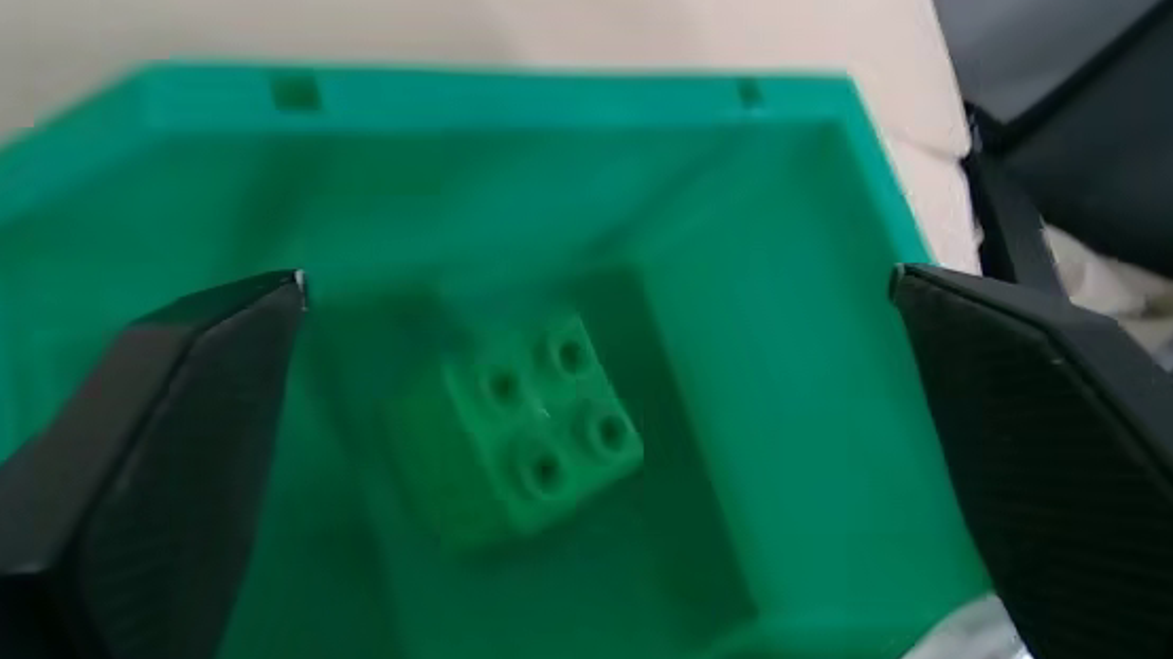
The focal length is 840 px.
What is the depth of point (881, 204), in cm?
18.6
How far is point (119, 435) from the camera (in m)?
0.061
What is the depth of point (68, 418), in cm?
6.3
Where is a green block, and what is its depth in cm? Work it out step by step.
Pixel: (513, 431)
Edge pixels: (407, 489), (613, 385)
Size in the image = √((613 − 407)² + (489 − 385)²) = 231 px
Physical size ≈ 5.1 cm
Distance from the camera = focal length × physical size ÷ size in the image = 840 × 5.1 ÷ 231 = 18.5 cm
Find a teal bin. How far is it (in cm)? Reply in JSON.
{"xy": [761, 545], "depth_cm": 21.8}
